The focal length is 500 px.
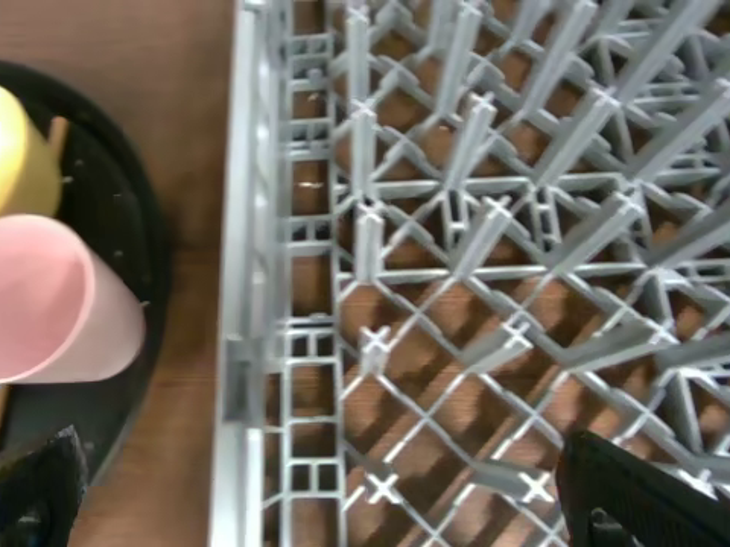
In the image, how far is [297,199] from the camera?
0.301 m

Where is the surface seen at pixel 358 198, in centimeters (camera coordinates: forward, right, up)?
(29.1, -0.5, 4.4)

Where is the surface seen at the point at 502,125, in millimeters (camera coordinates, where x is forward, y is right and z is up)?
(311, 83, 91)

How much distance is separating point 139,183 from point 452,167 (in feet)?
0.609

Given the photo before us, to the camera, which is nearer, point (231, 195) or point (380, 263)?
point (231, 195)

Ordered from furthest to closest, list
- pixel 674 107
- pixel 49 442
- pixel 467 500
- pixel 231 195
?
1. pixel 674 107
2. pixel 467 500
3. pixel 231 195
4. pixel 49 442

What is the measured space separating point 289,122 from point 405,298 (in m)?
0.134

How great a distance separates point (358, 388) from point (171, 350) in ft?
0.364

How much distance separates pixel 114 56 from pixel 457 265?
0.287m

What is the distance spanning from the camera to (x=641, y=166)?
0.940 ft

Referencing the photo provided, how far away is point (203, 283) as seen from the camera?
0.289 m

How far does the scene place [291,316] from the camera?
10.69 inches

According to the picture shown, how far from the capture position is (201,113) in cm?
32.5

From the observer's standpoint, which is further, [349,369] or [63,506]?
[349,369]

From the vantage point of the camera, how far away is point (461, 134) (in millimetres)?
247

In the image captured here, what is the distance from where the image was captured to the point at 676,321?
0.278 metres

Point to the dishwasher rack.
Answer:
(517, 228)

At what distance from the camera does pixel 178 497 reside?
0.840 feet
